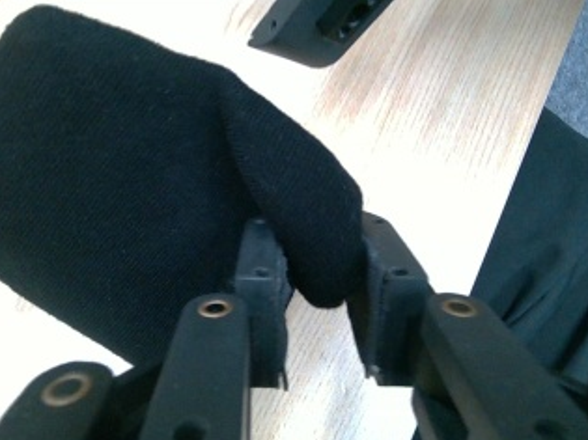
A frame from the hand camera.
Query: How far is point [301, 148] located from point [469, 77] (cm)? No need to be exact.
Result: 10 centimetres
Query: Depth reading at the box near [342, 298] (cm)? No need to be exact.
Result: Not visible
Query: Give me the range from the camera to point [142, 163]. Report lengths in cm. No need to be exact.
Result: 9 centimetres
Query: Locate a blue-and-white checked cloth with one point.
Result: Not in the image
